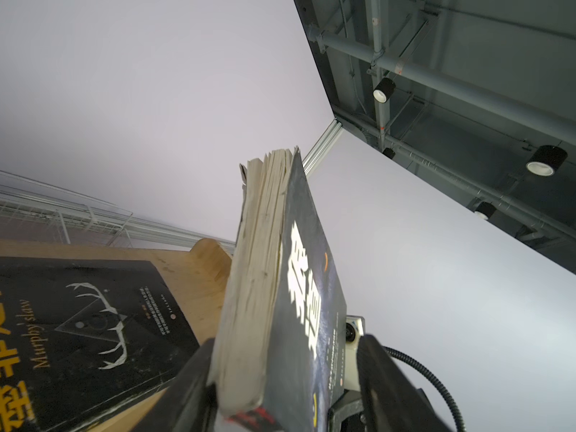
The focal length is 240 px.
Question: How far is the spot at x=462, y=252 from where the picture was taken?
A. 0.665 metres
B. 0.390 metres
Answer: A.

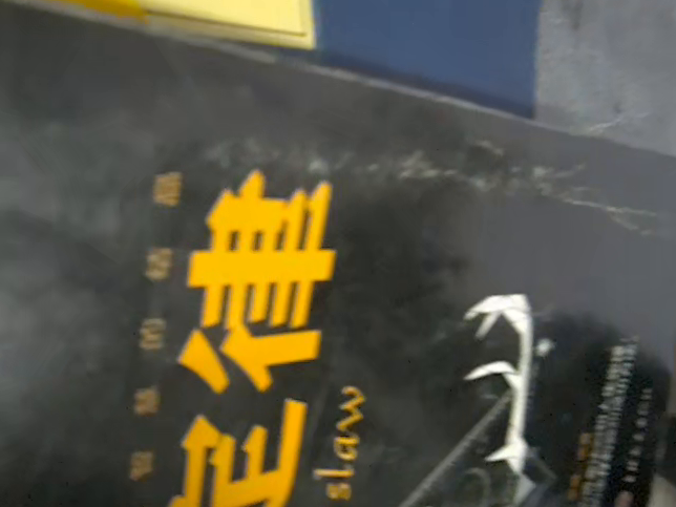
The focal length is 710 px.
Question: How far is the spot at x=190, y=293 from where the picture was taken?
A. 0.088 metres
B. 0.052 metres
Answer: A.

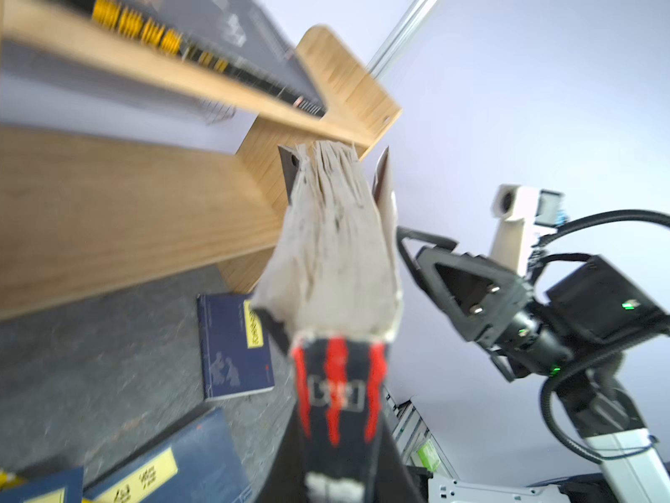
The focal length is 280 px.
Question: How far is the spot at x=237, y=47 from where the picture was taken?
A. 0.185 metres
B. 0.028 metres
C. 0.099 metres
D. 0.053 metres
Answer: A.

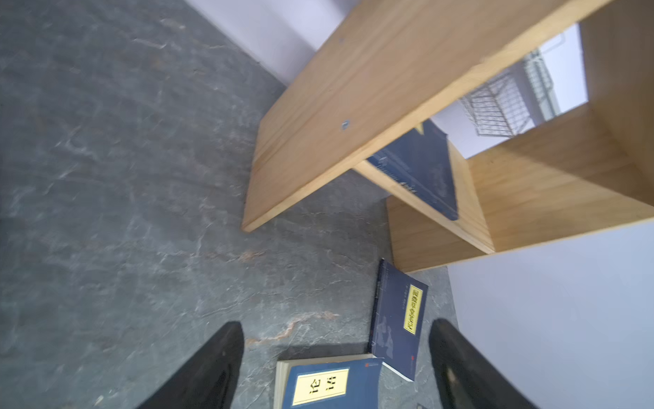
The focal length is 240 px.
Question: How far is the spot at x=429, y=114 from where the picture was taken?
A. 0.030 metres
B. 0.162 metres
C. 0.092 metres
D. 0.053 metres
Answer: B.

